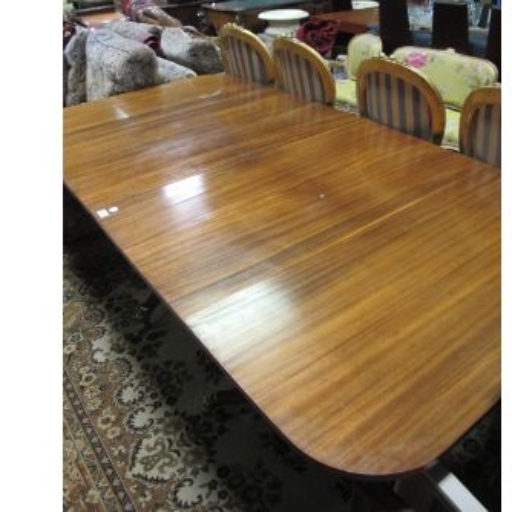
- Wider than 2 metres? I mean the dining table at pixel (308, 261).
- No.
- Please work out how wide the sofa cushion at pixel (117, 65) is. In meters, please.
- 0.51 metres.
